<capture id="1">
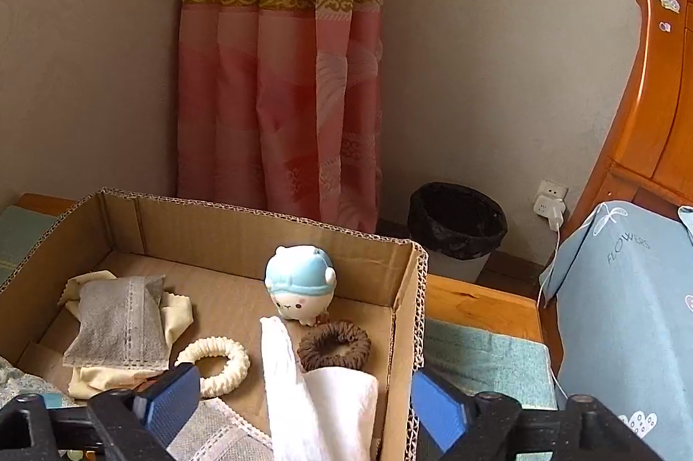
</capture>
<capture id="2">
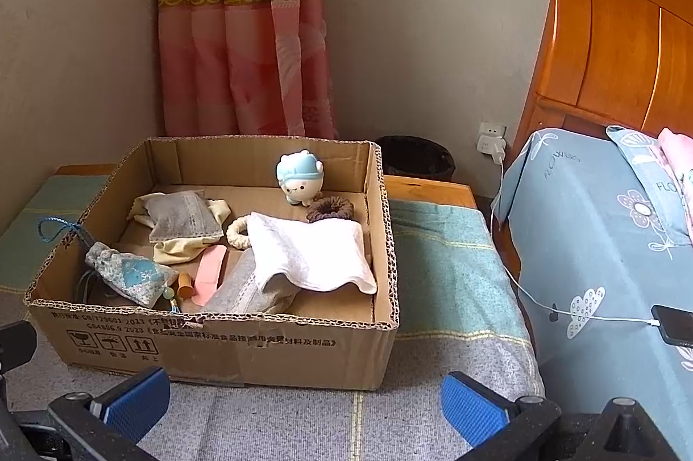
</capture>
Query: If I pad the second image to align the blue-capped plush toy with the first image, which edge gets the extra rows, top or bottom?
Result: top
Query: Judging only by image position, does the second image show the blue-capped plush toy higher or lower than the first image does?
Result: higher
